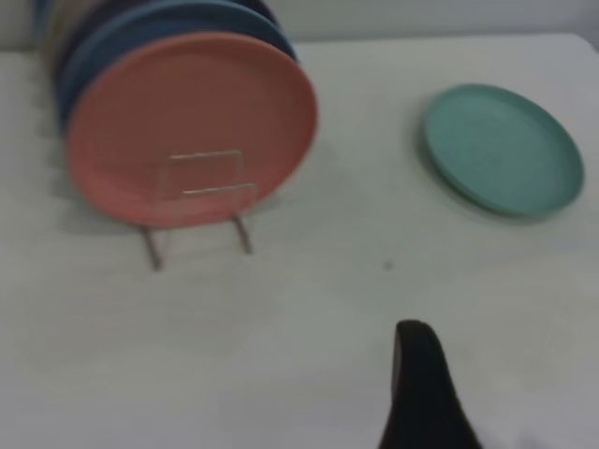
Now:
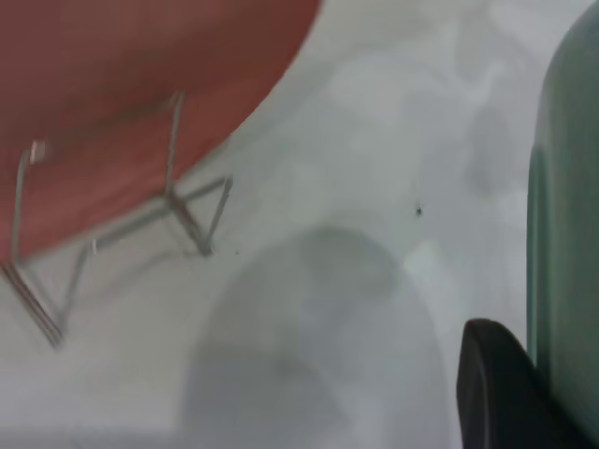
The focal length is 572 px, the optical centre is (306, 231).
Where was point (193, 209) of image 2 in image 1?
[248, 229]
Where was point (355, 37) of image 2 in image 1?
[374, 165]
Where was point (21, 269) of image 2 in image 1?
[152, 234]
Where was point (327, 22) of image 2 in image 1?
[358, 155]
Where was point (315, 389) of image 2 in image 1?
[290, 341]
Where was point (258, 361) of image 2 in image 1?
[261, 315]
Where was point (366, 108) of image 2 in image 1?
[370, 203]
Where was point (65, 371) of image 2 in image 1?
[157, 286]
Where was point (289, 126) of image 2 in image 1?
[317, 202]
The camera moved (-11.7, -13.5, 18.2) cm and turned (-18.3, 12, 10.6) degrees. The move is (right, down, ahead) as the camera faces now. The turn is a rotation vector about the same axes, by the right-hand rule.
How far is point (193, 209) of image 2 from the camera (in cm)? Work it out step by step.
In image 1: (248, 229)
Lens distortion: small
Without the rotation = (248, 229) rotated by (18.3, -12, -10.6) degrees = (98, 60)
Shift in y = 60 - 209 = -149 px
Pixels from centre = 60 - 231 = -171 px
Depth = (focal length * move down - pixels from centre * move ahead) / shift = (572 * (-13.5) - (-171) * 18.2) / (-149) = (-7722 - (-3112.2)) / (-149) = -4609.8 / (-149) = 30.9 cm
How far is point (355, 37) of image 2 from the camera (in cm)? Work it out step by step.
In image 1: (374, 165)
Lens distortion: small
Without the rotation = (374, 165) rotated by (18.3, -12, -10.6) degrees = (221, -35)
Shift in x = 221 - 355 = -134 px
Pixels from centre = 221 - 306 = -85 px
Depth = (focal length * move right - pixels from centre * move ahead) / shift = (572 * (-11.7) - (-85) * 18.2) / (-134) = (-6692.4 - (-1547)) / (-134) = -5145.4 / (-134) = 38.4 cm
